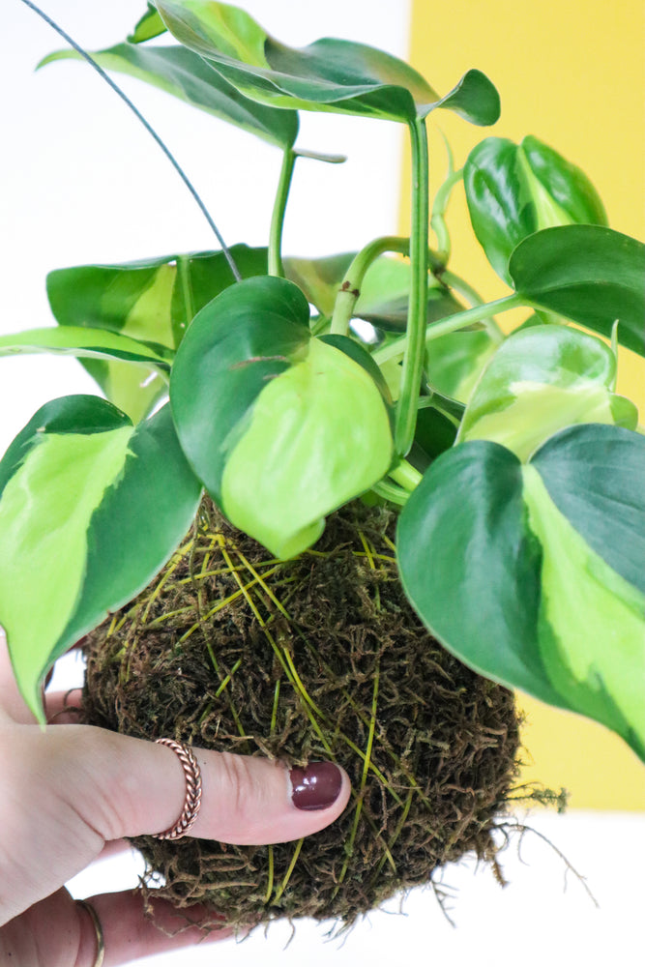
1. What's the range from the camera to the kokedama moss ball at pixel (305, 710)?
29.5cm.
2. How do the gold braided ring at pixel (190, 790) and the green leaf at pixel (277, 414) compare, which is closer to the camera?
The green leaf.
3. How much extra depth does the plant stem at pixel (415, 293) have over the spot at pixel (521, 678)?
4.8cm.
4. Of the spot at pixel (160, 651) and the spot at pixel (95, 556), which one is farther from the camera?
The spot at pixel (160, 651).
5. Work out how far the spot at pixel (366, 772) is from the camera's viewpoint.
29.9cm.
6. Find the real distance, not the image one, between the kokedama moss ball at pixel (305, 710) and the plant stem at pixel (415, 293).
9.8cm.
